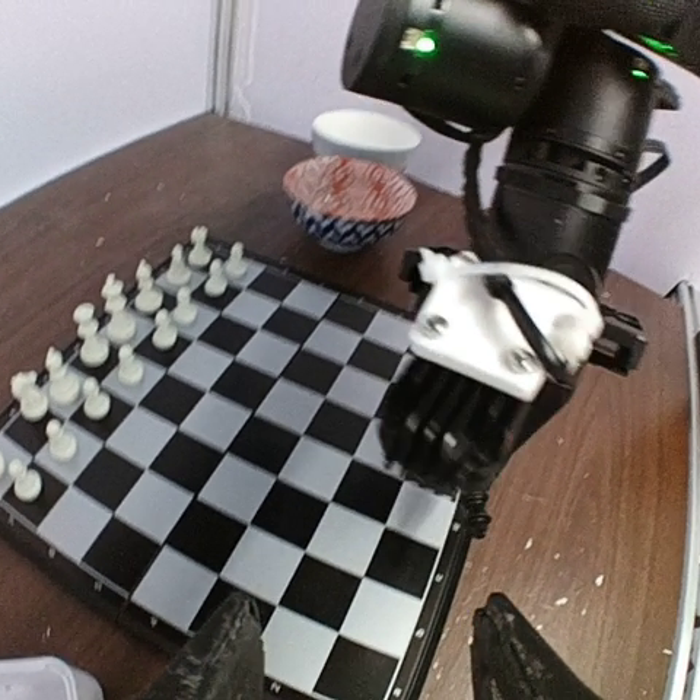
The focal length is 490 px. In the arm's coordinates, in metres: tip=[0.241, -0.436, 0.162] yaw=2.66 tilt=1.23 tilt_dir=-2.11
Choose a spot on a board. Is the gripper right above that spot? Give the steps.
Board: at (231, 473)
Spot straight below the gripper: (318, 697)
Offset right in the image ≈ -0.055 m
Offset up in the image ≈ 0.110 m
Image right, in the arm's axes = (cos(yaw), sin(yaw)) = (cos(2.66), sin(2.66)) = (-0.886, 0.463)
Image up, in the arm's axes = (-sin(yaw), cos(yaw)) = (-0.463, -0.886)
Move = offset right * image right + offset up * image up = -0.055 * (-0.886, 0.463) + 0.110 * (-0.463, -0.886) = (-0.002, -0.123) m
Goal = tip + move = (0.241, -0.436) + (-0.002, -0.123) = (0.239, -0.559) m
Distance to move = sqrt((-0.002)^2 + (-0.123)^2) = 0.123 m
Lined up (within 0.02 m)? 0.123 >= 0.02, so no
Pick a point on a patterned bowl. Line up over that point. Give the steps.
Patterned bowl: at (344, 218)
Spot straight below the gripper: (318, 697)
Offset right in the image ≈ -0.008 m (as if seen from straight overhead; perspective puts the point's pixel right of the landing spot)
Offset up in the image ≈ 0.317 m
Image right, in the arm's axes = (cos(yaw), sin(yaw)) = (cos(2.66), sin(2.66)) = (-0.886, 0.463)
Image up, in the arm's axes = (-sin(yaw), cos(yaw)) = (-0.463, -0.886)
Move = offset right * image right + offset up * image up = -0.008 * (-0.886, 0.463) + 0.317 * (-0.463, -0.886) = (-0.140, -0.285) m
Goal = tip + move = (0.241, -0.436) + (-0.140, -0.285) = (0.101, -0.721) m
Distance to move = sqrt((-0.140)^2 + (-0.285)^2) = 0.318 m
Lined up already (within 0.02 m)? 0.318 >= 0.02, so no
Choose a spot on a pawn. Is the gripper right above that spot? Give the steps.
Pawn: at (95, 400)
Spot straight below the gripper: (318, 697)
Offset right in the image ≈ -0.144 m
Offset up in the image ≈ 0.139 m
Image right, in the arm's axes = (cos(yaw), sin(yaw)) = (cos(2.66), sin(2.66)) = (-0.886, 0.463)
Image up, in the arm's axes = (-sin(yaw), cos(yaw)) = (-0.463, -0.886)
Move = offset right * image right + offset up * image up = -0.144 * (-0.886, 0.463) + 0.139 * (-0.463, -0.886) = (0.063, -0.190) m
Goal = tip + move = (0.241, -0.436) + (0.063, -0.190) = (0.304, -0.626) m
Distance to move = sqrt(0.063^2 + (-0.190)^2) = 0.200 m
Lined up (within 0.02 m)? 0.200 >= 0.02, so no
